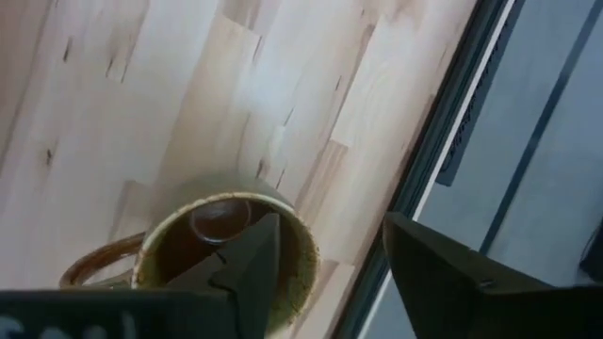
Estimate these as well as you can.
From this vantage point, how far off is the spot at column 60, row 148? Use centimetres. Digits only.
22.4

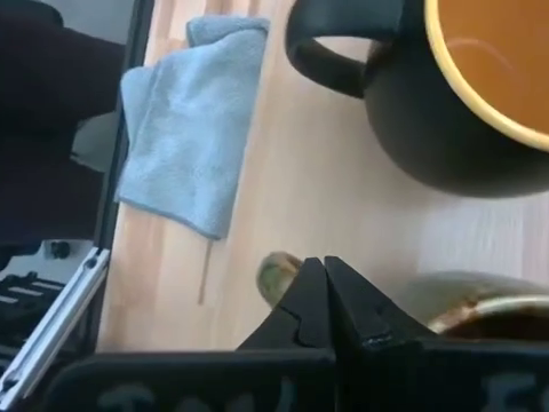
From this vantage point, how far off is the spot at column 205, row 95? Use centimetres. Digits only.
33.8

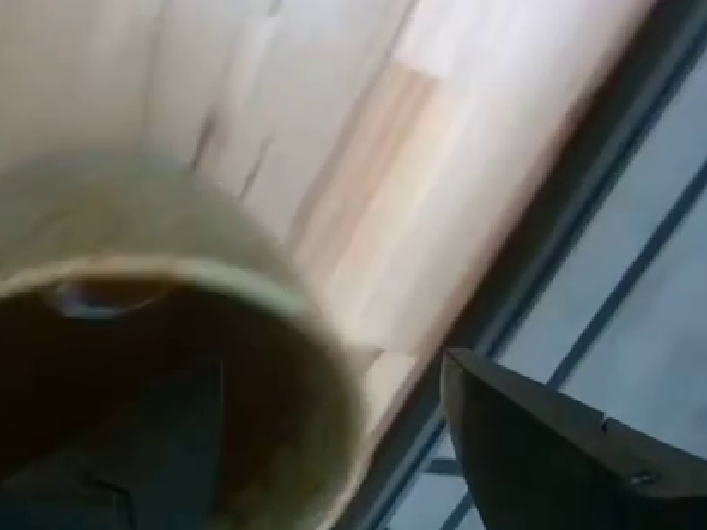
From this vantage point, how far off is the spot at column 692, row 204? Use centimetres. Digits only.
176.8

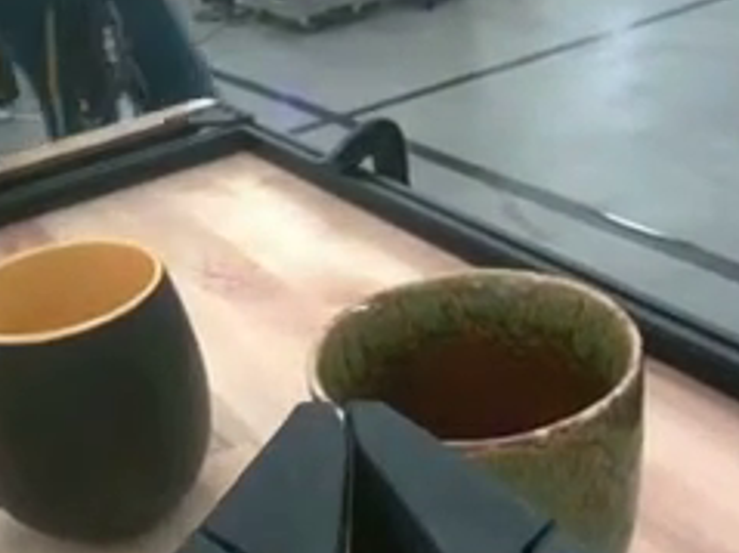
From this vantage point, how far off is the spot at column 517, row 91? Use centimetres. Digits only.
389.6

